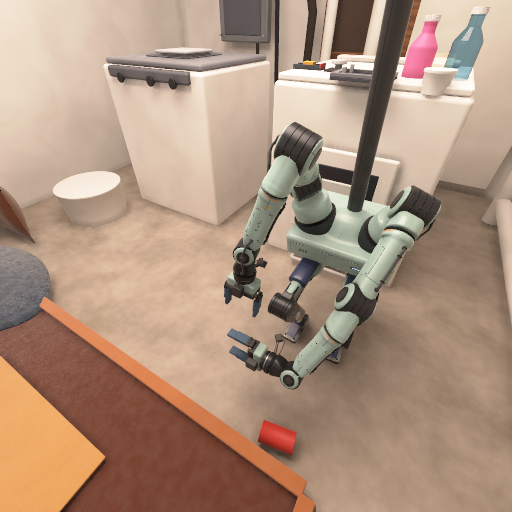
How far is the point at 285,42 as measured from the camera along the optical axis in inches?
97.23

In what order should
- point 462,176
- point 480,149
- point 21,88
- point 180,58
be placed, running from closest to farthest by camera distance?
point 180,58
point 21,88
point 480,149
point 462,176

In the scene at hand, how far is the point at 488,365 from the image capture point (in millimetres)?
1195

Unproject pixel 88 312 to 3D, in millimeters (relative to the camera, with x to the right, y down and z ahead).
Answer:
(-860, 290, 1407)

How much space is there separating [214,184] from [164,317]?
2.952 ft

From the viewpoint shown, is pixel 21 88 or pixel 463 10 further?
pixel 21 88

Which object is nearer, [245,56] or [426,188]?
[426,188]

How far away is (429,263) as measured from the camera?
1703 millimetres

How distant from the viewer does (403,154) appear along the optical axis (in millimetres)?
1127

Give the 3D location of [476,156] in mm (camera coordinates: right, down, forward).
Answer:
(1732, -781, 2152)

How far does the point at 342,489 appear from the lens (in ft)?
2.873

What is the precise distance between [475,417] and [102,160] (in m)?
3.181

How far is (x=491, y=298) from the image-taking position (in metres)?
1.488

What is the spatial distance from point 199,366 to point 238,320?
288 millimetres

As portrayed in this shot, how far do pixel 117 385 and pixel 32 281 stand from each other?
813 millimetres

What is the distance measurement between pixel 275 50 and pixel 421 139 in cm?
195.9

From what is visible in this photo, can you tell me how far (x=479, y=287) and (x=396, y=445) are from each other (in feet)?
3.548

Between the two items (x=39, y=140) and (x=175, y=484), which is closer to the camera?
(x=175, y=484)

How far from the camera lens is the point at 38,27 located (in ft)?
6.288

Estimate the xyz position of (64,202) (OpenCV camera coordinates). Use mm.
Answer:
(-1309, -366, 1873)

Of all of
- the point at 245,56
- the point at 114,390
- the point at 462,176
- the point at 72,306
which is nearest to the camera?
the point at 114,390

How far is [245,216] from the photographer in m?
2.111

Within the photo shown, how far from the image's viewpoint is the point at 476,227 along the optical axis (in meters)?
2.007
